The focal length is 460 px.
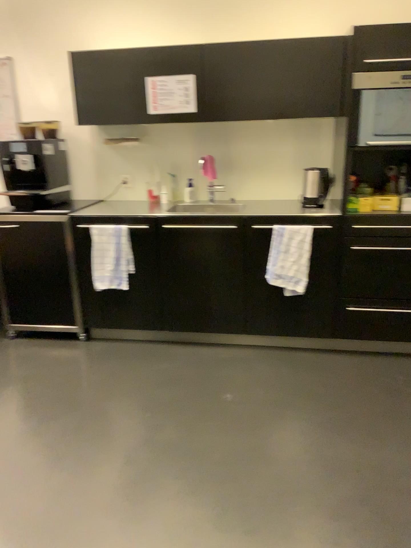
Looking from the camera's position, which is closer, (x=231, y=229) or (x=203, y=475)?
(x=203, y=475)

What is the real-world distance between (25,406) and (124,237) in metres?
1.11

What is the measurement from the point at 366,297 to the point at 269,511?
4.92ft

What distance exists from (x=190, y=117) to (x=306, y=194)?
87 centimetres

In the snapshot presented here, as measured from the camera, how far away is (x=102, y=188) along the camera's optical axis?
11.2 ft

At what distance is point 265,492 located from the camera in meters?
1.80

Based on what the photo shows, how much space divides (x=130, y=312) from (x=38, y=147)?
1.35 meters

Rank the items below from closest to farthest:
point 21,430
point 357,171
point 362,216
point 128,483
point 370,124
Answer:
point 128,483 → point 21,430 → point 370,124 → point 362,216 → point 357,171

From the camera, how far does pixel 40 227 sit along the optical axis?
2930 mm

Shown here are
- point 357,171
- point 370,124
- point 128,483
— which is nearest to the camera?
point 128,483

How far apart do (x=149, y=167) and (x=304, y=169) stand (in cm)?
110

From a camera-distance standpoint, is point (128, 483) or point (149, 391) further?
point (149, 391)

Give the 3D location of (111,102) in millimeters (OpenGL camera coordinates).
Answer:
(-593, 1049, -2896)

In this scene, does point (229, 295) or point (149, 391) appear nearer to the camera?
point (149, 391)

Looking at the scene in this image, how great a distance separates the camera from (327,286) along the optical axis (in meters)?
2.79

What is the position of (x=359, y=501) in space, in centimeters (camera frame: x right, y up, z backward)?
(60, -90, -175)

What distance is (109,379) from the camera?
266 cm

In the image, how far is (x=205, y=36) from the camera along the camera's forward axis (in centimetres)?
301

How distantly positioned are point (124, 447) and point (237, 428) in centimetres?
54

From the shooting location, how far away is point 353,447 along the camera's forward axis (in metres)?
2.05

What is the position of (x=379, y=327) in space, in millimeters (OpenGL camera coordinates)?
(1086, -371, -2840)

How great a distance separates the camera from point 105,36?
3.08m

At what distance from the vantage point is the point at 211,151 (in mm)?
3248
